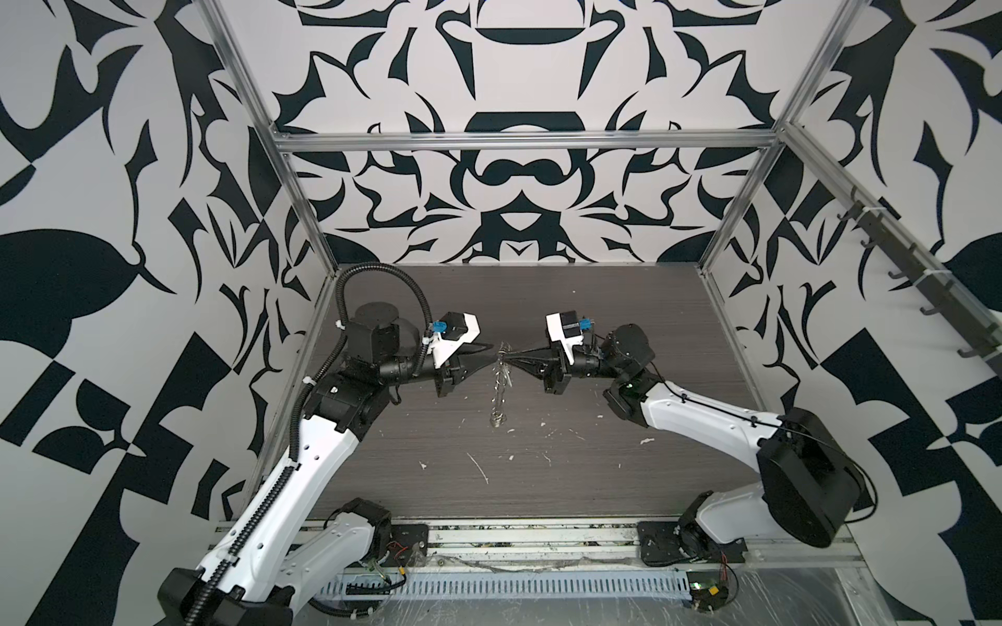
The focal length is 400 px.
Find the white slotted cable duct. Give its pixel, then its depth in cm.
(602, 581), 72.5 cm
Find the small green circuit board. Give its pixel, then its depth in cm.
(708, 591), 71.6 cm
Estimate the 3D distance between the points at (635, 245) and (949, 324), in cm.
73.6
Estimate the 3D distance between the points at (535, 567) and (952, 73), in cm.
104.6
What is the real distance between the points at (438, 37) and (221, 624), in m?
0.94
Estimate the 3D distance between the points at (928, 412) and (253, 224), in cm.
132.0
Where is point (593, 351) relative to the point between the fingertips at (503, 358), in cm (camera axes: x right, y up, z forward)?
14.3, 1.2, -1.4
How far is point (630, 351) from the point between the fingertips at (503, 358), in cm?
19.8
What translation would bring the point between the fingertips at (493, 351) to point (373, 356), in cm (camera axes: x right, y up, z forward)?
-15.4, 0.9, -12.8
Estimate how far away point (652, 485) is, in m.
0.83
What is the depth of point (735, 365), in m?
1.03
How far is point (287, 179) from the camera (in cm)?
100.7
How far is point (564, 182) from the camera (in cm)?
105.6
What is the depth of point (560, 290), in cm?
116.8
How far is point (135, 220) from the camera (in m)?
0.60
